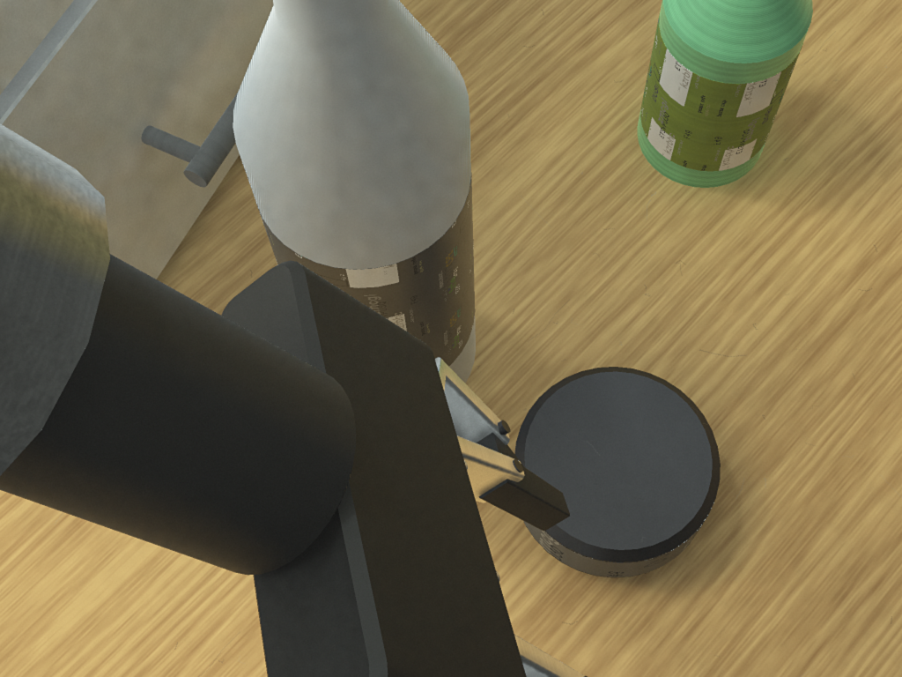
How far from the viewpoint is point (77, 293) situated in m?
0.192

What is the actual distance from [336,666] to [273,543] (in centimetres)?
2.9

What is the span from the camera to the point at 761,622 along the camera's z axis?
1.609 feet

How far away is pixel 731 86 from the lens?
503mm

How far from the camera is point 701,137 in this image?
540 mm

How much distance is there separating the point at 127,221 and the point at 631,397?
22.9cm

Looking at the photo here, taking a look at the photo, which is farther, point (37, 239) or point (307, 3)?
point (307, 3)

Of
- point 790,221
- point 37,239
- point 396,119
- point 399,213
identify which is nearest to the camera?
point 37,239

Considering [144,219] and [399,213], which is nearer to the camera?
[399,213]

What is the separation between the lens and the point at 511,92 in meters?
0.604

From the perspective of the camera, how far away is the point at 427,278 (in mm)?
416

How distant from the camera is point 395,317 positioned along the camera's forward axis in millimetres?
432

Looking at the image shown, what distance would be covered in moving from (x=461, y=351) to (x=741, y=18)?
0.584 ft

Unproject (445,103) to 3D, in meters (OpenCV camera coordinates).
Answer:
(-0.002, -0.072, 0.360)

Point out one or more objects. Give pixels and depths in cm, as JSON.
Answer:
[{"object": "can", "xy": [621, 469], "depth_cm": 48.3}]

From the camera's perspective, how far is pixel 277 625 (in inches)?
9.89

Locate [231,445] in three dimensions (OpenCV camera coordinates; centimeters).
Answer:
(-4.2, 2.1, 22.8)

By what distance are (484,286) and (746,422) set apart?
13.5cm
